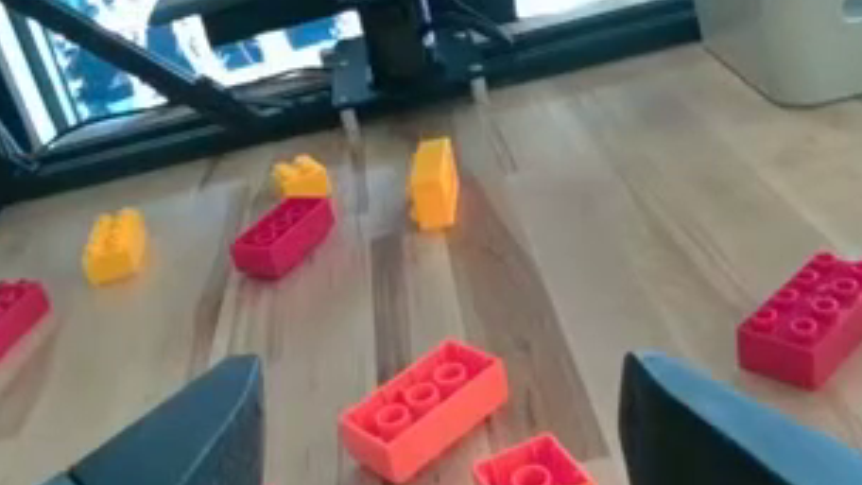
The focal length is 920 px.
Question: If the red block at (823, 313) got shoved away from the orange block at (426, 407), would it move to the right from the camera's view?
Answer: yes

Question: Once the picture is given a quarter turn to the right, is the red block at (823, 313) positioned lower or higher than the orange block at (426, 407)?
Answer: lower

